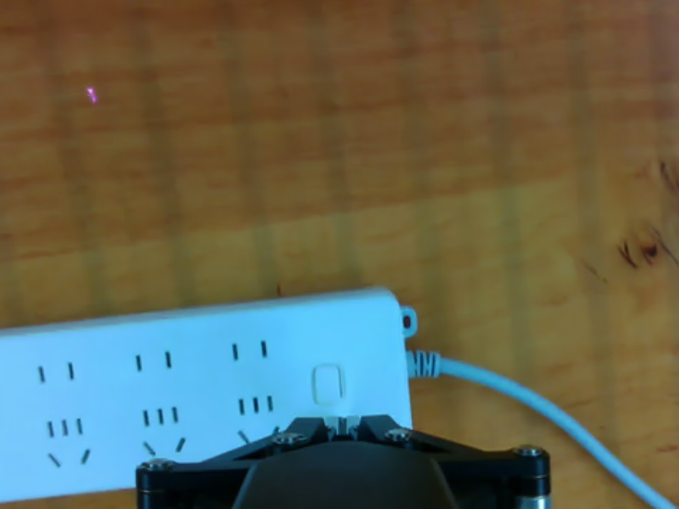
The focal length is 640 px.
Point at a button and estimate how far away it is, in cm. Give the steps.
Position in the image: (330, 382)
Opposite edges: (328, 364), (328, 405)
Size in pixels = 405 - 364 = 41 px
True size ~ 1.9 cm
Depth = focal length * true size / size in pixels = 640 * 1.9 / 41 = 29.7 cm
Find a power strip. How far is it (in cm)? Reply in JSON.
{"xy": [144, 389], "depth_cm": 28.0}
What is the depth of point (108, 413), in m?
0.280
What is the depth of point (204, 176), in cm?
29.7
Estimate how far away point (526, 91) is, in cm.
30.0
